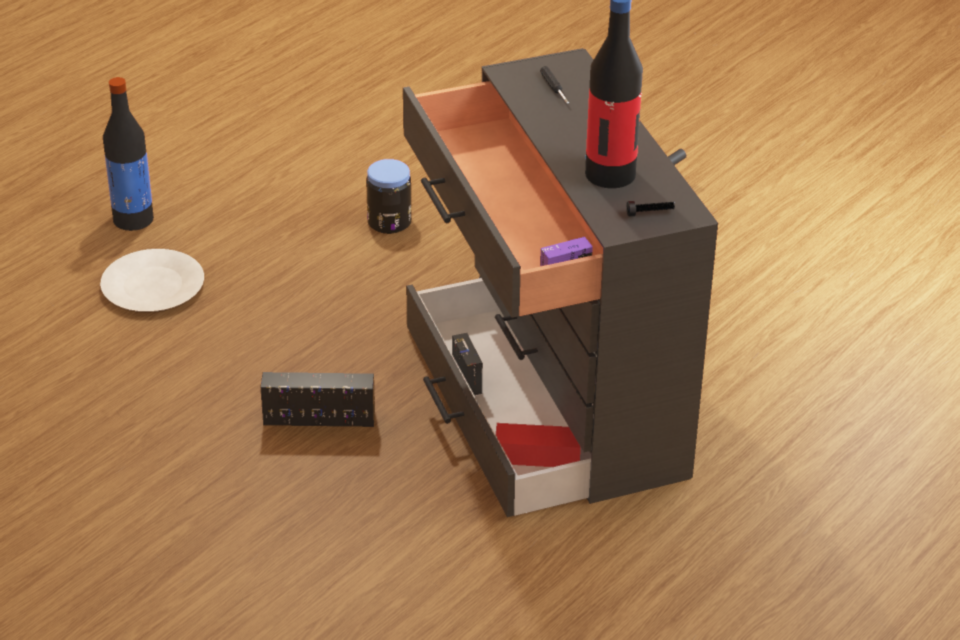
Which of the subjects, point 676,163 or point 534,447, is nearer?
point 534,447

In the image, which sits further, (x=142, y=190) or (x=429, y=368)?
(x=142, y=190)

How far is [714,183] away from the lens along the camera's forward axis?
3.933 meters

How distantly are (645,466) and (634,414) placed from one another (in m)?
0.119

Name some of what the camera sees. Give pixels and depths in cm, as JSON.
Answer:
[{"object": "bolt", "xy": [647, 207], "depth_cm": 297.2}]

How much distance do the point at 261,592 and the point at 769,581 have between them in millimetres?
770

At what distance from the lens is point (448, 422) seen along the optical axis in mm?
3306

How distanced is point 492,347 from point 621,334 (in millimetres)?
527

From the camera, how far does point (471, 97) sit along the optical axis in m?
3.309

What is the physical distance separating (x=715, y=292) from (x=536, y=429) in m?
0.550

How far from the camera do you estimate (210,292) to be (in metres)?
3.650

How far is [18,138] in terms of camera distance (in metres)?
4.034

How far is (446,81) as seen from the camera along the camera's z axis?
4.215 m

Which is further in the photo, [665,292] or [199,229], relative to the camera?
[199,229]

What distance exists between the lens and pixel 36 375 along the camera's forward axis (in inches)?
136.44

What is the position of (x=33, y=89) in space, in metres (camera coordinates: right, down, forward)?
(-0.914, -0.472, 4.177)

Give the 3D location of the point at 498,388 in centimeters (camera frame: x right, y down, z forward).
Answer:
(3.1, 11.5, 343.7)

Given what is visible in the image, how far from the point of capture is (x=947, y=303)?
3.644 metres
